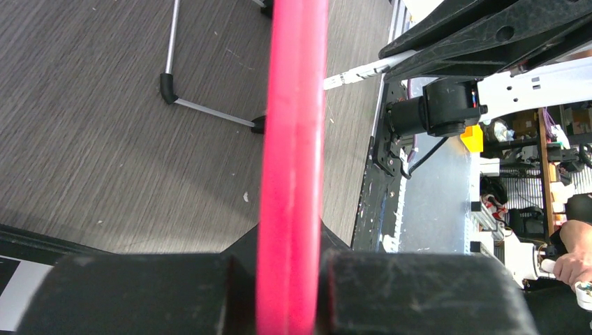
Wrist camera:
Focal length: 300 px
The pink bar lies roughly 10.9cm from the fingertips.
